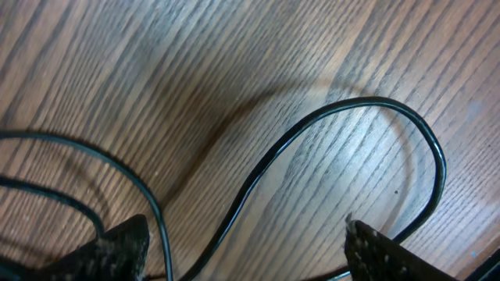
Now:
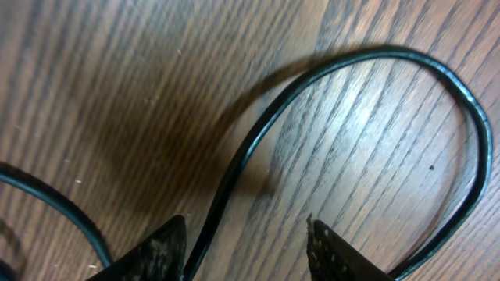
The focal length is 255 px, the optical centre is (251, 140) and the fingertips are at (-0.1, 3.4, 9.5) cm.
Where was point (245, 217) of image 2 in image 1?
[261, 212]
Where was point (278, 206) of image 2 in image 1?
[285, 206]
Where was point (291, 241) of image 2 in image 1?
[291, 234]
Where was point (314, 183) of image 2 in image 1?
[312, 193]
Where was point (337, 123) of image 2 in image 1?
[332, 154]
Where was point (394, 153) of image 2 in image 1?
[370, 179]
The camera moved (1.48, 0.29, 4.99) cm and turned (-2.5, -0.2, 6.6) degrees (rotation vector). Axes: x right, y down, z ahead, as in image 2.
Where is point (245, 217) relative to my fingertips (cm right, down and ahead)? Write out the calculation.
In image 1: (261, 212)
Lens distortion: small
Without the rotation = (261, 212) rotated by (2.5, 0.2, -6.6) degrees = (269, 199)
Shift in x = 269 - 245 = 24 px
Pixels from centre = 269 - 251 = 18 px
Depth = (focal length · move right - pixels from centre · move ahead) / shift = (255 · 1.48 - 18 · 4.99) / 24 = (377.4 - 89.82) / 24 = 287.58 / 24 = 12.0 cm
Right of the camera = (x - centre x) · depth / focal length = (245 - 251) · 12.0 / 255 = -0.3 cm
Down from the camera = (y - centre y) · depth / focal length = (217 - 140) · 12.0 / 255 = 3.6 cm
From the fingertips = (right, down, depth) - fingertips = (-0.3, 3.6, 12.0) - (-0.1, 3.4, 9.5) = (-0.2, 0.2, 2.5) cm
Would closing now pinch that exact spot? no
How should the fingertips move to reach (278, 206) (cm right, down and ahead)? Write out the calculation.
In image 1: (285, 206)
Lens distortion: small
Without the rotation = (285, 206) rotated by (2.5, 0.2, -6.6) degrees = (292, 190)
Shift in y = 190 - 206 = -16 px
Pixels from centre = 190 - 140 = 50 px
Depth = (focal length · move down - pixels from centre · move ahead) / shift = (255 · 0.29 - 50 · 4.99) / (-16) = (73.95 - 249.5) / (-16) = -175.55 / (-16) = 11.0 cm
Right of the camera = (x - centre x) · depth / focal length = (278 - 251) · 11.0 / 255 = 1.2 cm
Down from the camera = (y - centre y) · depth / focal length = (206 - 140) · 11.0 / 255 = 2.8 cm
From the fingertips = (right, down, depth) - fingertips = (1.2, 2.8, 11.0) - (-0.1, 3.4, 9.5) = (1.3, -0.6, 1.5) cm
Would closing now pinch that exact spot? no
